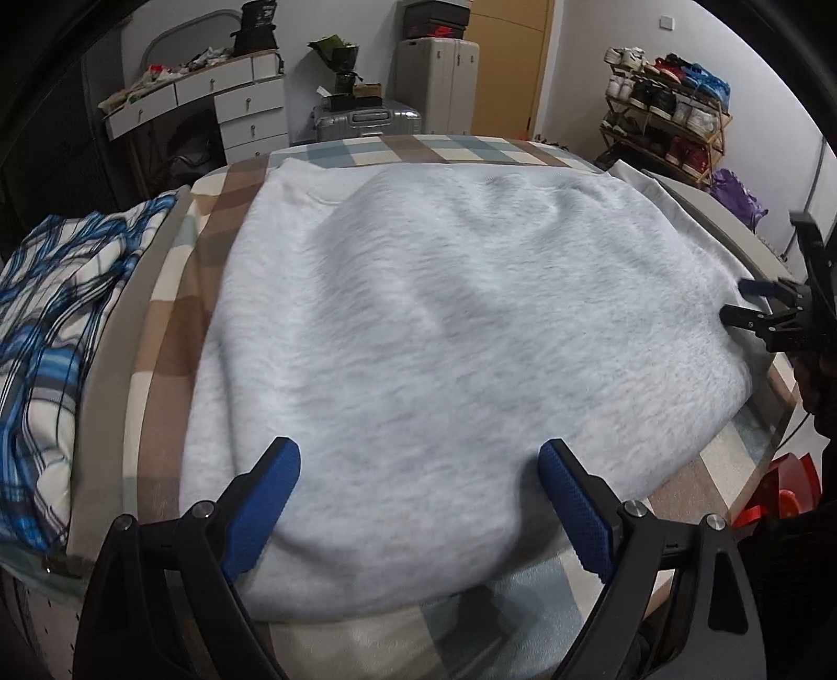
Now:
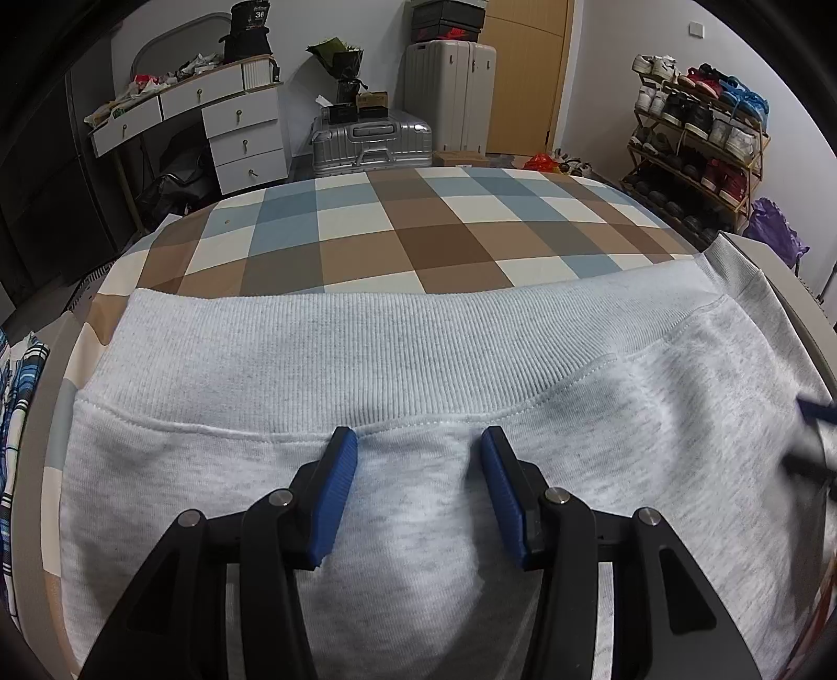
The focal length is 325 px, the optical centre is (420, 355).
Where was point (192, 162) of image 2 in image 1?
[201, 146]
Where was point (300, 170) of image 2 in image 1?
hidden
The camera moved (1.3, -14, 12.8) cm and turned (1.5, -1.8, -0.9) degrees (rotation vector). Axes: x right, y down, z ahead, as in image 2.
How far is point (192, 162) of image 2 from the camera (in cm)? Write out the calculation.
Match in image 1: (201, 146)
Lens distortion: too large to triangulate
Estimated depth ≈ 107.5 cm
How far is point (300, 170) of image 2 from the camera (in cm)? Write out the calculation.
Match in image 1: hidden, so can't triangulate
Estimated depth ≈ 129.7 cm
